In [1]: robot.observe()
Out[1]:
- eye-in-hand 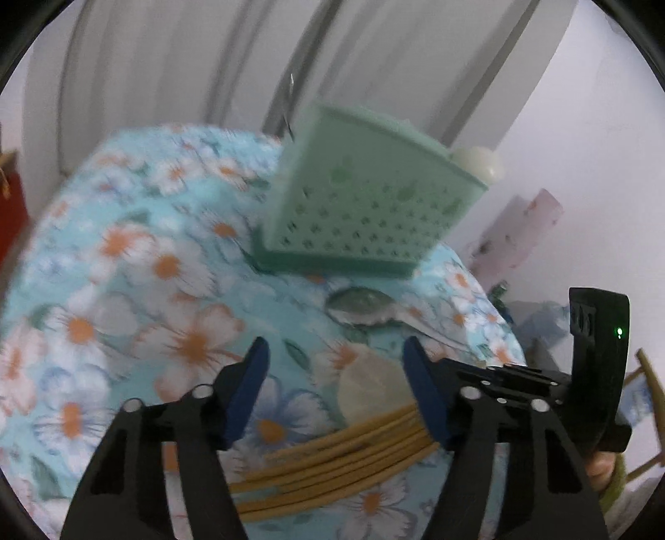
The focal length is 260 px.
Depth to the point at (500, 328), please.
The camera is 291 millimetres from the point at (500, 328).

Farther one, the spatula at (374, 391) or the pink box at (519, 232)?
It's the pink box.

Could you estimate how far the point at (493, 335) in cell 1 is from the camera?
Close to 277 millimetres.

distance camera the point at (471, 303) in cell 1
292 millimetres.

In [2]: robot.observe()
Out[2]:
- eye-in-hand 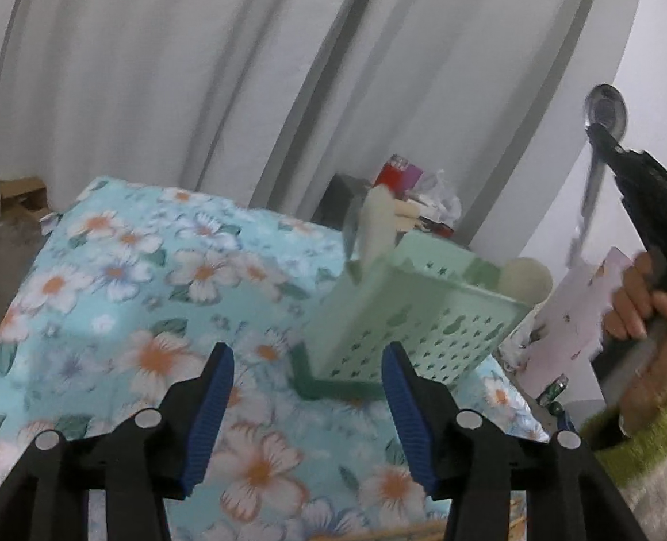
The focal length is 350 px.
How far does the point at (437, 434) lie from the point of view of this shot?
77 millimetres.

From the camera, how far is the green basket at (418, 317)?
That's 250 millimetres.

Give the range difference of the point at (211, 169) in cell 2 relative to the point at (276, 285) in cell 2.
673 millimetres.

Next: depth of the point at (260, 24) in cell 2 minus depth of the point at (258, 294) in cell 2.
Close to 519 millimetres.

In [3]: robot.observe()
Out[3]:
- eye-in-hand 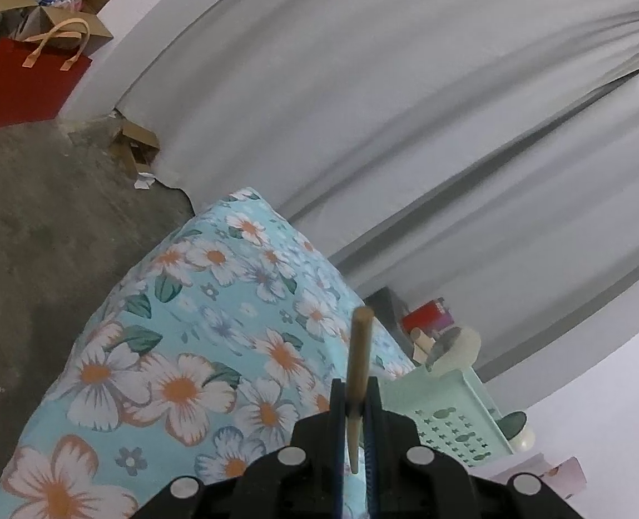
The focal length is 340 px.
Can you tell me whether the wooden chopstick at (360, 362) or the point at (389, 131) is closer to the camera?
The wooden chopstick at (360, 362), I think.

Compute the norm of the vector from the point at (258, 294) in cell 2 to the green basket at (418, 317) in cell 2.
Around 155 millimetres, point to point.

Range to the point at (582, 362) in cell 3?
The point at (582, 362) in cell 3 sits about 1108 millimetres away.

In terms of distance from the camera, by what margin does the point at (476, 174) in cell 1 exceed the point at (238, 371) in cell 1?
by 94 millimetres

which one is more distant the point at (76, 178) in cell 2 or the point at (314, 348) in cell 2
That would be the point at (76, 178) in cell 2.

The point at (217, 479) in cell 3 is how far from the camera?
Its depth is about 163 millimetres.

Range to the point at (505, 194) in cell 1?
Around 1218 millimetres.

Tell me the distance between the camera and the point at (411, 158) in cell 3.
Around 1051 millimetres.

